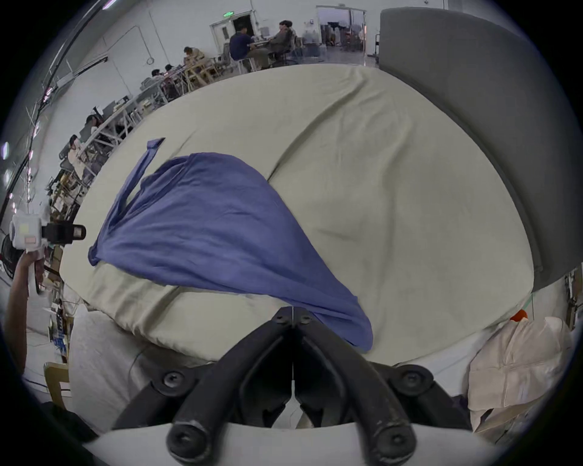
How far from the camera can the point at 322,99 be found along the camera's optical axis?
16.86 inches

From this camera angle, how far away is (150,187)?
0.325 meters

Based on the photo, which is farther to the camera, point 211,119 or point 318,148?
point 211,119

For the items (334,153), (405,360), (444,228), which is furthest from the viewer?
(334,153)

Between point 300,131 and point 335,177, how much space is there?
0.161 meters

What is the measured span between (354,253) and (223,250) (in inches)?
7.16

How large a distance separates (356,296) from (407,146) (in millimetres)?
338

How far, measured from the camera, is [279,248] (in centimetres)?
22.6

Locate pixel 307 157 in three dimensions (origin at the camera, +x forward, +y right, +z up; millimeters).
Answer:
(300, 30, 140)

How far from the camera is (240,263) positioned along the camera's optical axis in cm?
22.5

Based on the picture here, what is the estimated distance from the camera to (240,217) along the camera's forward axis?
0.254 m

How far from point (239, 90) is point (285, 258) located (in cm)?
83.1

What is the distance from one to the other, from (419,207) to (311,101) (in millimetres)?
435

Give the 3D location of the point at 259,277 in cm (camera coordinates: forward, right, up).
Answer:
(21.7, -4.1, -5.8)

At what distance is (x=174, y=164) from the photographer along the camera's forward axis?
1.087 feet

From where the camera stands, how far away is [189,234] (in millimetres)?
253

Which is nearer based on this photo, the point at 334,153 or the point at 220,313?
the point at 220,313

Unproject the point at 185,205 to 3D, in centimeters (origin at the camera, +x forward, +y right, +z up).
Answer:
(28.3, -19.9, 5.3)

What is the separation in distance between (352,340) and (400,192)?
9.36 inches

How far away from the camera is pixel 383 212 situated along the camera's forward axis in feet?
0.772

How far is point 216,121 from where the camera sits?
0.448 metres

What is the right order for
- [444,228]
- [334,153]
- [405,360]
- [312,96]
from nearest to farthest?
[405,360], [444,228], [334,153], [312,96]

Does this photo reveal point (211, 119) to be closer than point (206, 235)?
No
